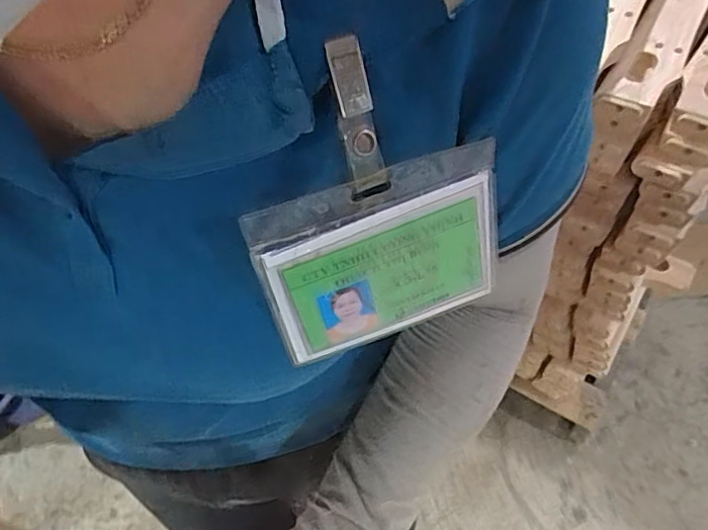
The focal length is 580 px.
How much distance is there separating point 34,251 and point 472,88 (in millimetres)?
178

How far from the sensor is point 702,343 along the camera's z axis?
1423 mm

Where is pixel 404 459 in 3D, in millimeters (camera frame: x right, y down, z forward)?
(29, 114, 337)

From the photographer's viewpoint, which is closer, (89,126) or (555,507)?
(89,126)

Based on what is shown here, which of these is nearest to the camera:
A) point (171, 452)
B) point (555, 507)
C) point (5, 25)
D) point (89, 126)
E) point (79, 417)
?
point (5, 25)

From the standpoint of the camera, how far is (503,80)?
198 millimetres

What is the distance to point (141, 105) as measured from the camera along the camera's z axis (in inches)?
8.39

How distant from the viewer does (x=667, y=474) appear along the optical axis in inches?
48.84

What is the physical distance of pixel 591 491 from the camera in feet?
3.97

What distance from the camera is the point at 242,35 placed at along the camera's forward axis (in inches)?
7.13

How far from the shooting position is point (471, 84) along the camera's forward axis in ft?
0.65

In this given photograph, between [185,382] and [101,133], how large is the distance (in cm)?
11.4

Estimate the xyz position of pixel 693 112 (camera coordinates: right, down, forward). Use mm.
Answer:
(387, -174, 660)

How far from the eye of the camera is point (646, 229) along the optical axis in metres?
0.75

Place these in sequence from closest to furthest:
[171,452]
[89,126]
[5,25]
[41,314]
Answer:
[5,25], [89,126], [41,314], [171,452]

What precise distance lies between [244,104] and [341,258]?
72 millimetres

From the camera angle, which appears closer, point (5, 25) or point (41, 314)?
point (5, 25)

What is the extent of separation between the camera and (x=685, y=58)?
2.333ft

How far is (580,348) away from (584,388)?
246 mm

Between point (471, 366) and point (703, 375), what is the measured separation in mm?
1270

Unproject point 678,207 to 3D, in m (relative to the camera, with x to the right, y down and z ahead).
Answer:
(0.404, -0.071, 0.721)

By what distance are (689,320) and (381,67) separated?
1569mm

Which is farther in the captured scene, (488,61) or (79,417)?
(79,417)
